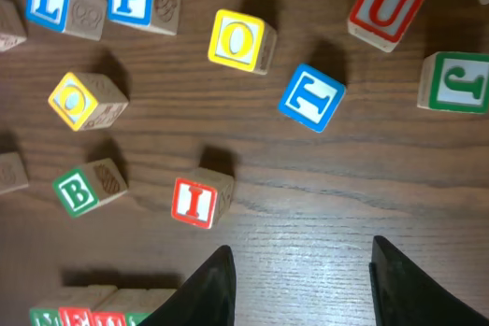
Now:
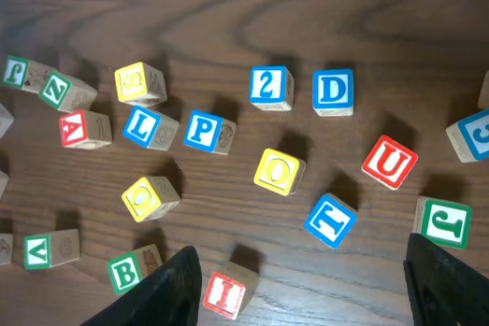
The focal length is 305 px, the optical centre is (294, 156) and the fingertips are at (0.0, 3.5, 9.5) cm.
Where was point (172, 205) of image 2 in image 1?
[119, 109]
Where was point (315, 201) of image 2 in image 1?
[291, 75]
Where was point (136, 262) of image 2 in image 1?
[85, 179]
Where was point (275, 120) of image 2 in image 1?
out of view
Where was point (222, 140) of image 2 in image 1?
[162, 11]
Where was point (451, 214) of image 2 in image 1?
[469, 69]
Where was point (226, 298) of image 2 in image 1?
[196, 206]
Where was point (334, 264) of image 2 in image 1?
[322, 156]
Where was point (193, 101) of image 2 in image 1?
out of view
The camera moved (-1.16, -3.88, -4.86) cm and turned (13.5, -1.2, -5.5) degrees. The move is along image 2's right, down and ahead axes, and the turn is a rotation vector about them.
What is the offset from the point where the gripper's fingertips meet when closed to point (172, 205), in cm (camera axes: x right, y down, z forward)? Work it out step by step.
In image 1: (119, 109)
Lens distortion: small
Without the rotation = (119, 109) rotated by (-13.5, 1.2, 5.5) degrees = (132, 165)
Disparity in x = 132 - 172 = -40 px
Pixels from centre = 132 - 294 = -162 px
Depth = (focal length * move right - pixels from centre * move ahead) / disparity = (305 * (-1.16) - (-162) * (-4.86)) / (-40) = (-353.8 - 787.32) / (-40) = -1141.12 / (-40) = 28.5 cm
Right of the camera ≈ -11.5 cm
Down from the camera ≈ 4.7 cm
Offset = (right, down, depth) - fingertips = (-11.5, 4.7, 28.5) - (0.0, 3.5, 9.5) = (-11.5, 1.2, 19.0) cm
Between the fingers? no
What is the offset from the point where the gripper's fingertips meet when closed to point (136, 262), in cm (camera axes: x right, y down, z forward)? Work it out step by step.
In image 1: (85, 179)
Lens distortion: small
Without the rotation = (85, 179) rotated by (-13.5, 1.2, 5.5) degrees = (82, 232)
Disparity in x = 82 - 136 = -54 px
Pixels from centre = 82 - 294 = -212 px
Depth = (focal length * move right - pixels from centre * move ahead) / disparity = (305 * (-1.16) - (-212) * (-4.86)) / (-54) = (-353.8 - 1030.32) / (-54) = -1384.12 / (-54) = 25.6 cm
Right of the camera ≈ -13.5 cm
Down from the camera ≈ 9.1 cm
Offset = (right, down, depth) - fingertips = (-13.5, 9.1, 25.6) - (0.0, 3.5, 9.5) = (-13.5, 5.6, 16.1) cm
Between the fingers? no
